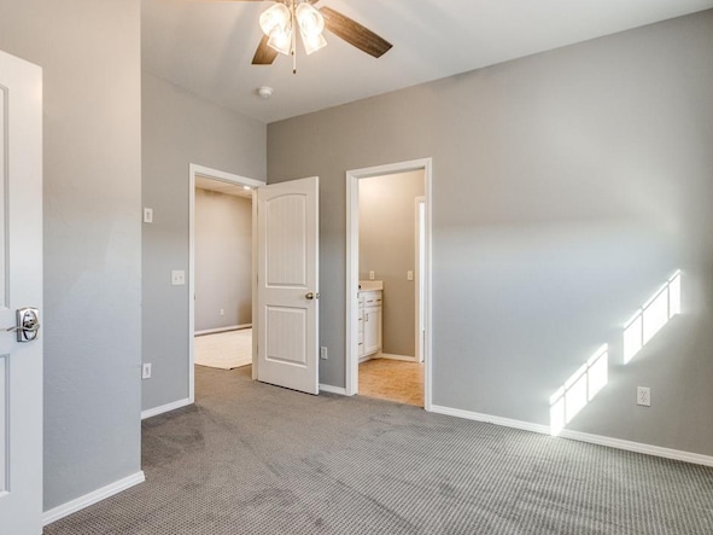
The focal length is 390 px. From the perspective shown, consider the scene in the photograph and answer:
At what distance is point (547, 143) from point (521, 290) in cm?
106

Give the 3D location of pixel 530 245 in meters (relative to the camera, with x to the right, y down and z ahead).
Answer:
(1.26, -0.16, 2.82)

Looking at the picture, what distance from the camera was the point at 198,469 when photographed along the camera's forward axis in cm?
230

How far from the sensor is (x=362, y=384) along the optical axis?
3.99 metres

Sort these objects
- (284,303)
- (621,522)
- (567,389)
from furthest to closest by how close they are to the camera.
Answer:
(284,303)
(567,389)
(621,522)

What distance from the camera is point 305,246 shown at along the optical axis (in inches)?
145

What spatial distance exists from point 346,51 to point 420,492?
281cm

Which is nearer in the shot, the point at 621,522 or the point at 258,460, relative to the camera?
the point at 621,522

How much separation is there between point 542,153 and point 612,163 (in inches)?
17.4

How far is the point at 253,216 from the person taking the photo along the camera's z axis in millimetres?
4175

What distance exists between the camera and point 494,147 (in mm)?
2961

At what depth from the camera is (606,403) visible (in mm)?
2544

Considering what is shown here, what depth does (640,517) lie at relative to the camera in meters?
1.80

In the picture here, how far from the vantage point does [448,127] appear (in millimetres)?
3162

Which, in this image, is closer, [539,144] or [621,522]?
[621,522]

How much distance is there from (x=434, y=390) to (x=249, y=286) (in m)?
5.84

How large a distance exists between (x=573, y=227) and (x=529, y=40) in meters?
1.30

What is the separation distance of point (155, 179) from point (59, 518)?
2.35 meters

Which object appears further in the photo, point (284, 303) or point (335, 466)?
point (284, 303)

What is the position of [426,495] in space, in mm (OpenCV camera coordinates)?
(360, 1166, 1994)

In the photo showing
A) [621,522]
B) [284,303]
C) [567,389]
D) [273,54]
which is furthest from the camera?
[284,303]

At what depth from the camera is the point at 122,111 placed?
2.12 meters

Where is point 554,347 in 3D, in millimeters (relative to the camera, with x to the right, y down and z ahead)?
(1391, 560, 2718)
